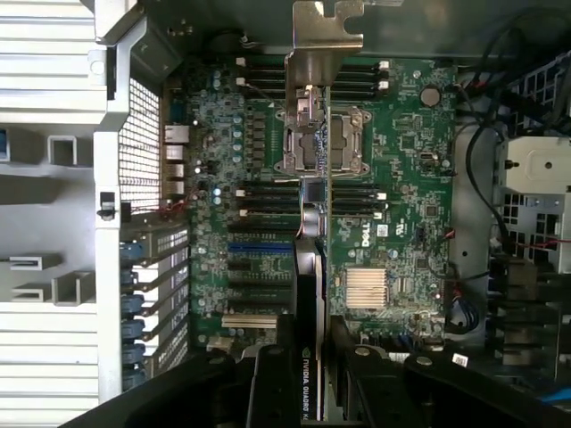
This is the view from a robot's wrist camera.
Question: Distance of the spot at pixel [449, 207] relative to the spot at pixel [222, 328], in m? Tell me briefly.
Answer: Estimated: 0.28 metres.

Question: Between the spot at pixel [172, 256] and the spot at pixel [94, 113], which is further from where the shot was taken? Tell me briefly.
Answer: The farther one is the spot at pixel [94, 113].

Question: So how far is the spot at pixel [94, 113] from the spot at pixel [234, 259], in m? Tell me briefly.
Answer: Roughly 0.23 metres.

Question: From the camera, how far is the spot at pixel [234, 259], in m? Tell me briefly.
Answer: The camera is 0.39 metres from the spot at pixel [234, 259].

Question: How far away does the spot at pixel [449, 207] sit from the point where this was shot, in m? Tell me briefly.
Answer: 0.38 metres from the camera.

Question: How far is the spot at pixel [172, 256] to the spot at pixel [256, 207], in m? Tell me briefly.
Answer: Approximately 0.10 metres.

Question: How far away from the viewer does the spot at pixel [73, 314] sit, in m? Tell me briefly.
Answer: It's 0.41 metres away.

